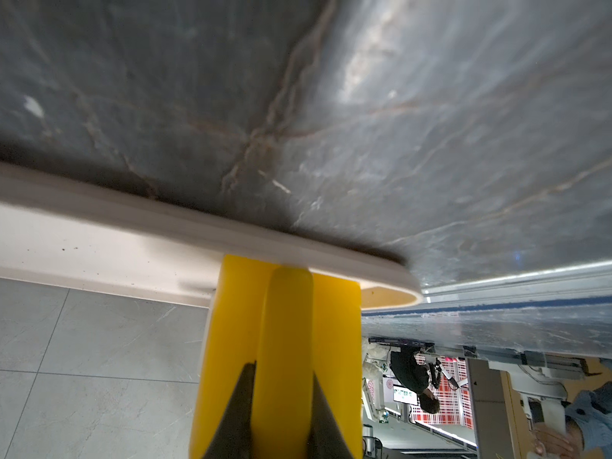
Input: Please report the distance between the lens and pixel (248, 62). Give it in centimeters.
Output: 4.2 cm.
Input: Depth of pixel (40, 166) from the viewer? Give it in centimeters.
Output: 7.2 cm.
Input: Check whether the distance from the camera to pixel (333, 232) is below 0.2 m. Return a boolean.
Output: True
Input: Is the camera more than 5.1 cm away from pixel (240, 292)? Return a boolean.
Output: True
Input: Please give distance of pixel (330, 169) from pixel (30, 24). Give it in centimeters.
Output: 6.1 cm.
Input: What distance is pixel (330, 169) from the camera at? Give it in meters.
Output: 0.068 m.
